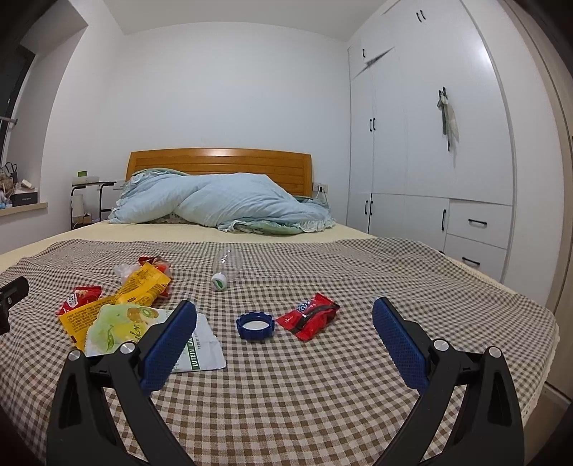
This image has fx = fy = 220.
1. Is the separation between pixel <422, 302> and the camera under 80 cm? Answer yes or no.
Yes
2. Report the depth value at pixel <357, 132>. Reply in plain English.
Roughly 191.0 cm from the viewpoint.
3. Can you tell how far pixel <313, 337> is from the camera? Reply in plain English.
27.6 cm.
